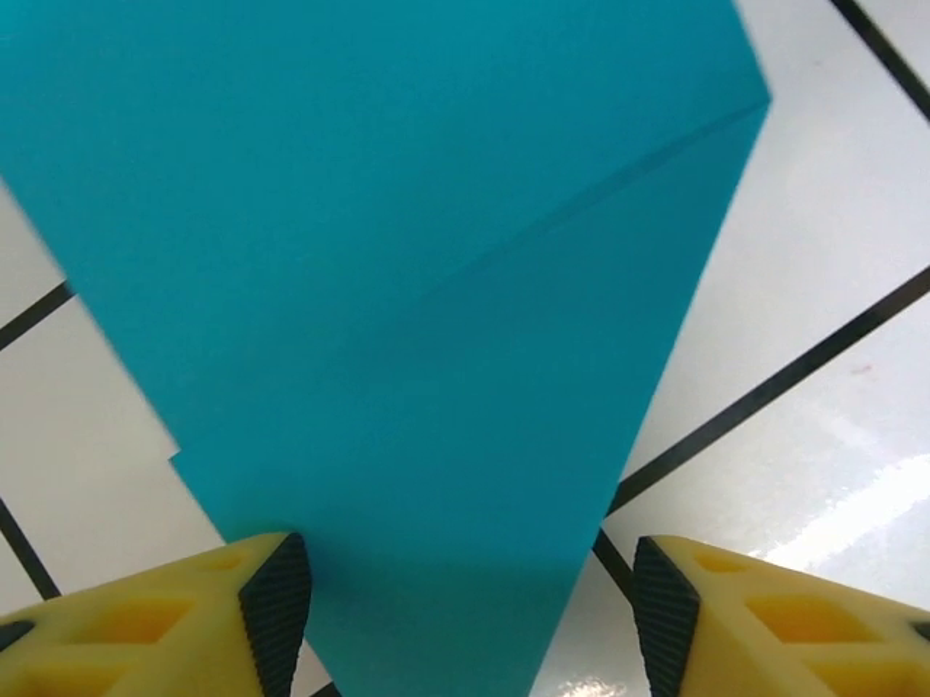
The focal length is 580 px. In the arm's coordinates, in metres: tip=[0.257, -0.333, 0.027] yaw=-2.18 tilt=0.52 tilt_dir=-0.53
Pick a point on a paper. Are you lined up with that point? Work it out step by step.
Paper: pixel (393, 292)
Spot straight below the gripper: (474, 534)
Error right in the image ≈ -0.016 m
Error up in the image ≈ 0.047 m
Image right, in the arm's axes = (cos(yaw), sin(yaw)) = (cos(-2.18), sin(-2.18)) = (-0.572, -0.820)
Image up, in the arm's axes = (-sin(yaw), cos(yaw)) = (0.820, -0.572)
Move = error right × image right + error up × image up = -0.016 × (-0.572, -0.820) + 0.047 × (0.820, -0.572) = (0.048, -0.014) m
Target = tip + move = (0.257, -0.333) + (0.048, -0.014) = (0.305, -0.347) m
Distance to move = √(0.048² + (-0.014)²) = 0.050 m
Lined up (within 0.02 m)? 0.050 ≥ 0.02, so no
